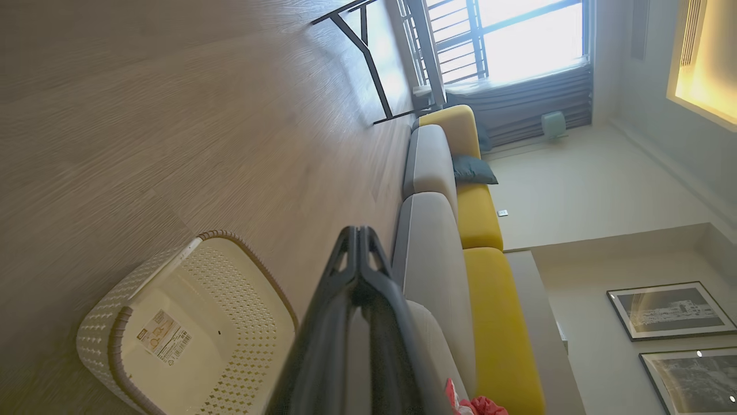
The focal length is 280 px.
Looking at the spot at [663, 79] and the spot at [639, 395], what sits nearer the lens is the spot at [639, 395].
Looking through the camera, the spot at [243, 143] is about 0.7 metres away.
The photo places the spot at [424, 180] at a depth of 2.0 metres.
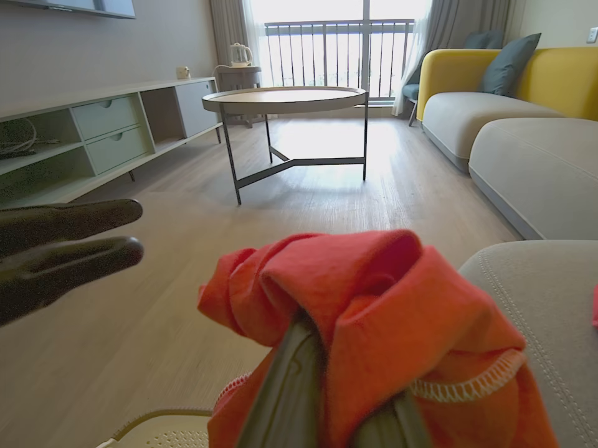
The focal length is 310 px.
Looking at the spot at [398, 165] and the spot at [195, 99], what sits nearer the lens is the spot at [398, 165].
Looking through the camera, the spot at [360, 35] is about 3.2 metres away.
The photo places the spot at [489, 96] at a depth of 1.9 metres.
